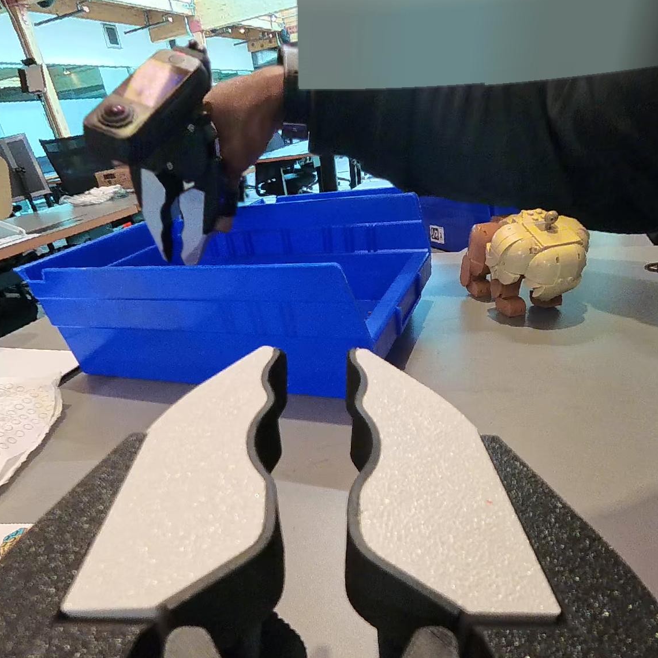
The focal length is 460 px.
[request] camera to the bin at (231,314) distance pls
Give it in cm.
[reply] 32 centimeters
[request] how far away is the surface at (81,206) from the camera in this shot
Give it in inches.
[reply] 94 inches
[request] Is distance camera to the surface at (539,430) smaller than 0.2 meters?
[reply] no
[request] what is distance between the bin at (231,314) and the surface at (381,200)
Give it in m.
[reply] 0.21 meters
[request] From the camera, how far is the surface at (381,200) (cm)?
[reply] 46 centimeters
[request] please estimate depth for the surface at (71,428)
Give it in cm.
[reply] 33 centimeters
